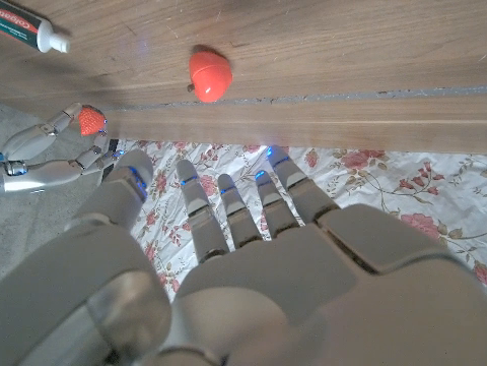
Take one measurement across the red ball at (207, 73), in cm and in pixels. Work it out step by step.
Actual size: about 5.5 cm
Edges: (190, 73), (231, 73)
Apparent size = 231 - 190 = 41 px
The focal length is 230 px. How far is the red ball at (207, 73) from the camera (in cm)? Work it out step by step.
Distance from the camera = focal length * actual size / apparent size = 230 * 5.5 / 41 = 30.9 cm
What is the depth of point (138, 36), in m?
0.302
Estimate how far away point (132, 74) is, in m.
0.407
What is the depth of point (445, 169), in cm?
49.9
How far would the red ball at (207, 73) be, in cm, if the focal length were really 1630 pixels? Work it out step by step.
Distance from the camera = focal length * actual size / apparent size = 1630 * 5.5 / 41 = 218.7 cm
